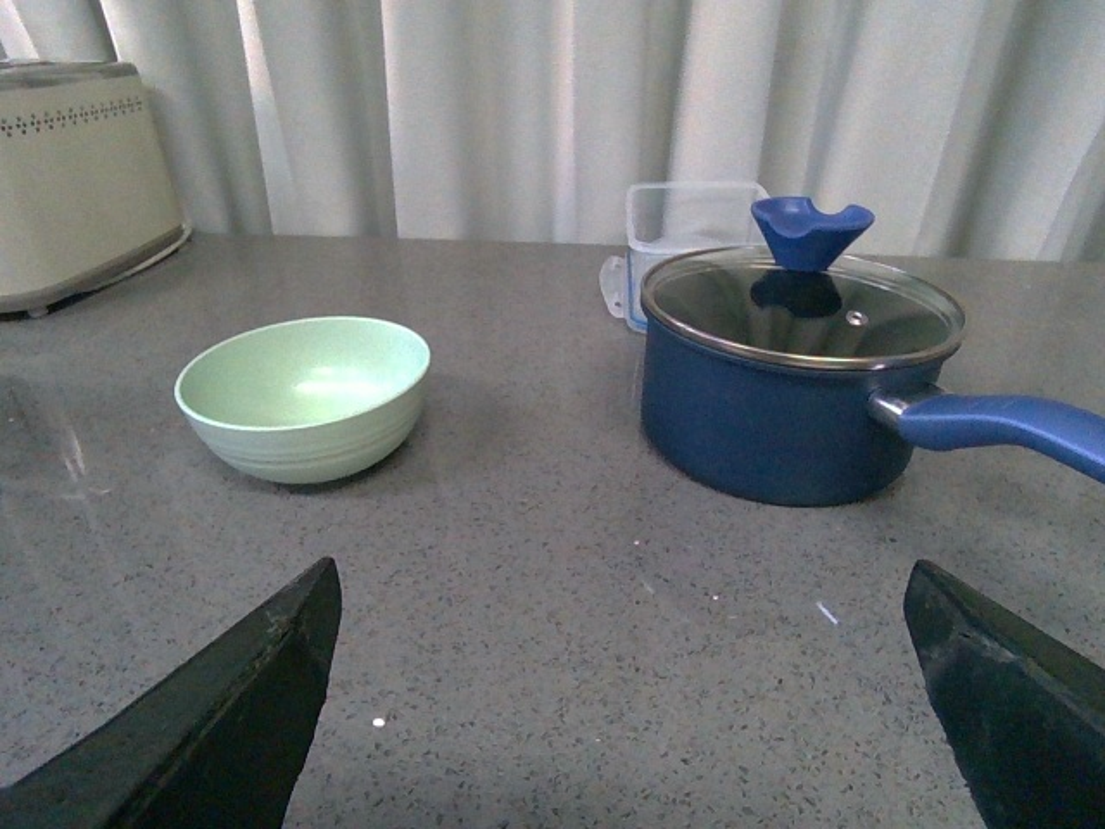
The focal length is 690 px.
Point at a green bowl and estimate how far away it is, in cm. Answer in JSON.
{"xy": [301, 401], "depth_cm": 43.9}
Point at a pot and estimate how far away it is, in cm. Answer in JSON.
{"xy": [791, 392], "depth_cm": 32.9}
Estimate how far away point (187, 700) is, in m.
0.07
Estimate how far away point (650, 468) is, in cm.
40.2
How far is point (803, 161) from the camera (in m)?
0.72
